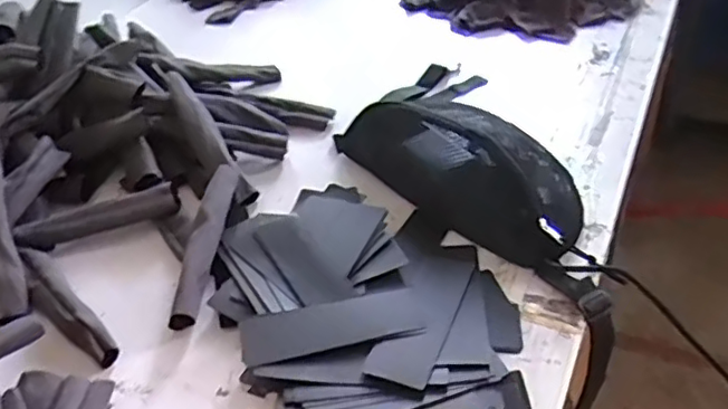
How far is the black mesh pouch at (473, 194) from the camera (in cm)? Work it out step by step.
Edges: (369, 104), (578, 238)
True size ≈ 25.2 cm
Apparent size = sqrt((578 - 369)^2 + (238 - 104)^2) = 248 px
Focal length ≈ 660 px
Depth = focal length * true size / apparent size = 660 * 25.2 / 248 = 67.1 cm
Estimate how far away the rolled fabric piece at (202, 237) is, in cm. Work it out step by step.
Edges: (226, 164), (176, 330)
True size ≈ 16.5 cm
Apparent size = sqrt((226 - 176)^2 + (330 - 164)^2) = 173 px
Depth = focal length * true size / apparent size = 660 * 16.5 / 173 = 62.9 cm
